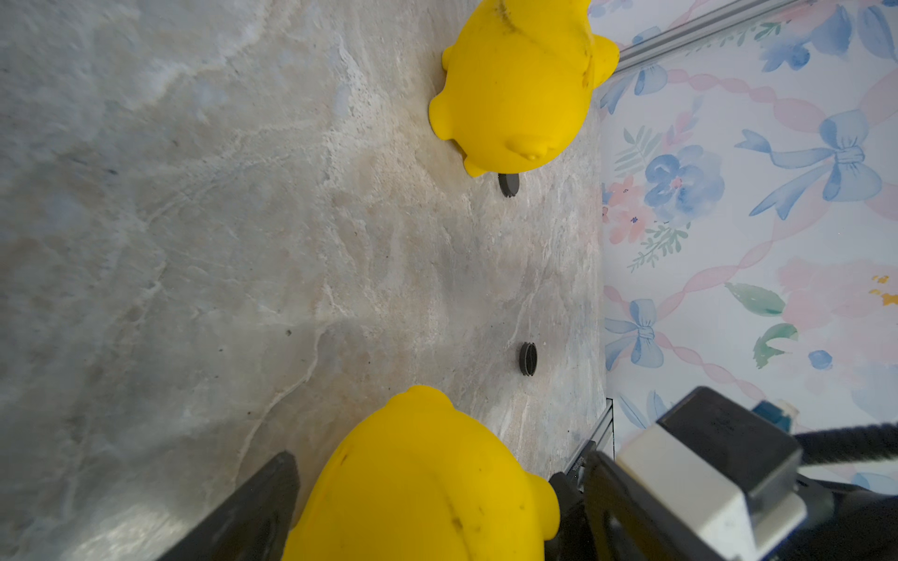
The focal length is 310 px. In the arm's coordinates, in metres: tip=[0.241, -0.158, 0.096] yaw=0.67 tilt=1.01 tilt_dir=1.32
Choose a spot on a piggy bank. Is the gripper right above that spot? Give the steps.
Piggy bank: at (528, 63)
Spot straight below the gripper: (301, 409)
Error right in the image ≈ 0.089 m
Error up in the image ≈ 0.177 m
Image right, in the arm's axes = (cos(yaw), sin(yaw)) = (cos(0.67), sin(0.67)) = (0.784, 0.621)
Image up, in the arm's axes = (-sin(yaw), cos(yaw)) = (-0.621, 0.784)
Move = error right × image right + error up × image up = 0.089 × (0.784, 0.621) + 0.177 × (-0.621, 0.784) = (-0.040, 0.194) m
Goal = tip + move = (0.241, -0.158) + (-0.040, 0.194) = (0.201, 0.036) m
Distance to move = √((-0.040)² + 0.194²) = 0.198 m
Lined up (within 0.02 m)? 0.198 ≥ 0.02, so no
